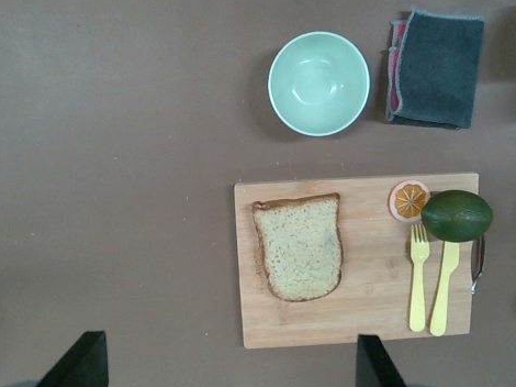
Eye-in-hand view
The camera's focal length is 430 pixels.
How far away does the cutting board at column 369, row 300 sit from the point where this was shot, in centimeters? 59.7 cm.
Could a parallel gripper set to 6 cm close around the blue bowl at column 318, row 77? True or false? False.
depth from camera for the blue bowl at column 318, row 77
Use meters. 0.537 m.
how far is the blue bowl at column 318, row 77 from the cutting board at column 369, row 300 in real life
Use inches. 12.3 in.
